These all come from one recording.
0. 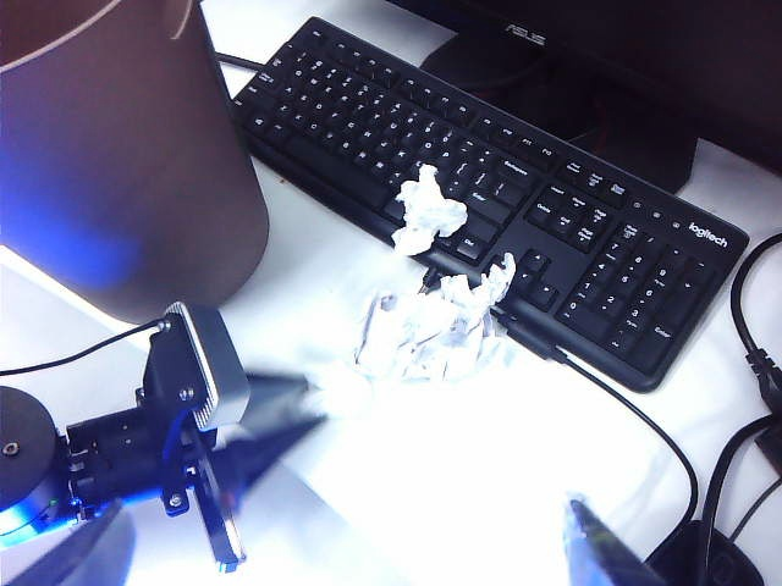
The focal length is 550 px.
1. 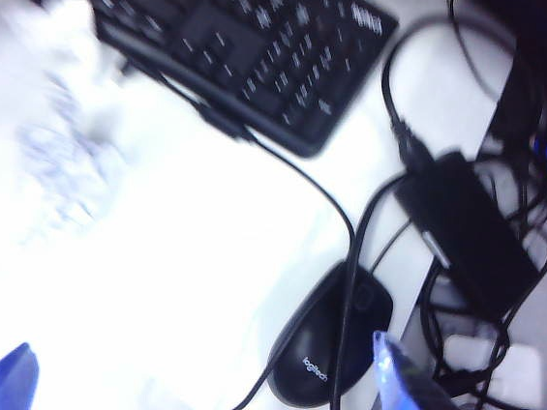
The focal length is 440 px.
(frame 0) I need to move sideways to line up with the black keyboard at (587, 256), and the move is 0.15 m right.
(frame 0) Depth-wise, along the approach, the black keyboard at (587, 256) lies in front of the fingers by 0.32 m.
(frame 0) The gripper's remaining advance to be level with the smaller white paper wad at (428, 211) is 0.33 m.
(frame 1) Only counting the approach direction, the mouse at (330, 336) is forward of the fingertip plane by 0.14 m.
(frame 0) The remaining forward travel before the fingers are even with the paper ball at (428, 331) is 0.29 m.
